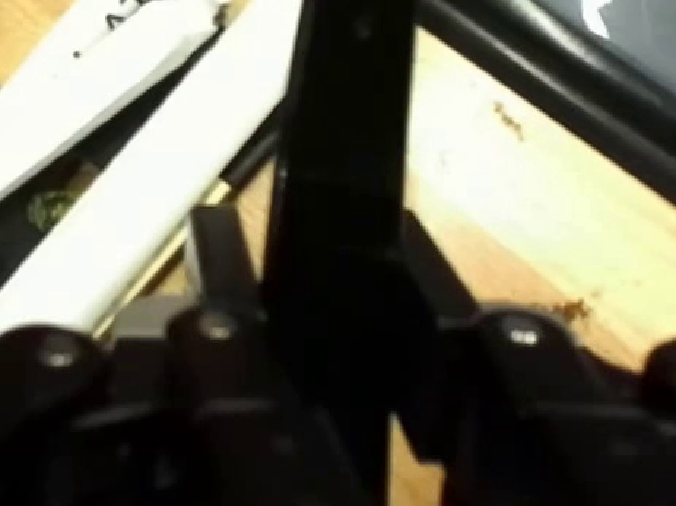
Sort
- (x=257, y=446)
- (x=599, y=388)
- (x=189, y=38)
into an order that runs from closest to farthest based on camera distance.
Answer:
(x=257, y=446) < (x=599, y=388) < (x=189, y=38)

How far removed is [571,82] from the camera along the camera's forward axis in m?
0.233

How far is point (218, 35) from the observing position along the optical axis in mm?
213

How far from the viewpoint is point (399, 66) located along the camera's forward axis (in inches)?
5.97

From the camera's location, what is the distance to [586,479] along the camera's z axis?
106mm

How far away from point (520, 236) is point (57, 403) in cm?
14.0

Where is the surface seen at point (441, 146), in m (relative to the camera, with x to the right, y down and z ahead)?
(0.021, -0.023, 0.237)

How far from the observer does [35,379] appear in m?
0.114

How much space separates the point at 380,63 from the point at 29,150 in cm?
8.7

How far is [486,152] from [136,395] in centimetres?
13.7

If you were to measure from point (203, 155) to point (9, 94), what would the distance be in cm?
5.4

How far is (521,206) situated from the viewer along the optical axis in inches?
9.27

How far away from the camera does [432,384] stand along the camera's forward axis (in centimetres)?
14.2

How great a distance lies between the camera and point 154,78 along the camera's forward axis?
21.0 cm

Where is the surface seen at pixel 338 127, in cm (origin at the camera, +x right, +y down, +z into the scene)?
(0.0, -1.8, 15.2)

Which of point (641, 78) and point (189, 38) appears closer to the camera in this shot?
point (189, 38)

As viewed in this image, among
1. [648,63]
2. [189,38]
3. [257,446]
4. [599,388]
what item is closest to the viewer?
[257,446]

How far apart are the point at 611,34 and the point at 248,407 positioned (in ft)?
0.495

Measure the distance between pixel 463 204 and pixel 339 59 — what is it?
0.296 ft

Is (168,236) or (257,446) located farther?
(168,236)

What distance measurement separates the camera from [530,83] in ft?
0.770

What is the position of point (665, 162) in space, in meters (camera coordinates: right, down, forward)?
(0.064, -0.019, 0.232)
